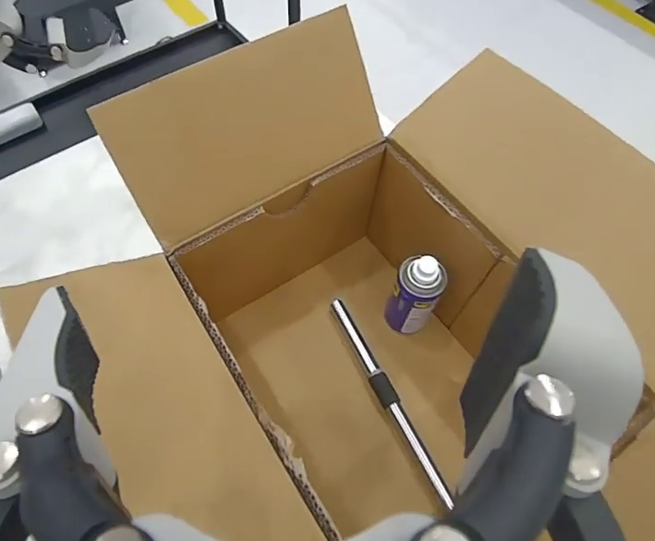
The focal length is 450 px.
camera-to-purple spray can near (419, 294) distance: 41.3 cm
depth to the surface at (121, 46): 167.1 cm
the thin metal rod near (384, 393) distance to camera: 44.7 cm
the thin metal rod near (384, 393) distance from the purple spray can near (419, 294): 10.7 cm
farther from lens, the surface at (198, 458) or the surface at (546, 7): the surface at (546, 7)
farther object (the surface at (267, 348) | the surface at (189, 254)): the surface at (267, 348)
